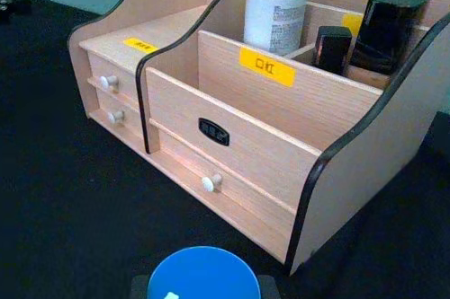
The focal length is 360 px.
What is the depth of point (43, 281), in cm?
24.1
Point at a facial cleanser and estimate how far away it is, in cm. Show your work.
Pixel: (278, 2)
Endpoints: (246, 5), (304, 9)
Apparent span = √((304 − 246)² + (9 − 5)²) = 58 px
Real span ≈ 4.2 cm
Distance from the camera = focal length × real span / apparent span = 360 × 4.2 / 58 = 26.1 cm
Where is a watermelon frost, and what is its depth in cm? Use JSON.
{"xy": [202, 296], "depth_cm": 14.4}
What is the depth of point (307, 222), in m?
0.20
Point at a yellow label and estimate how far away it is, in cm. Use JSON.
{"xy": [267, 66], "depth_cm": 25.5}
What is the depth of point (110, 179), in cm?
31.8
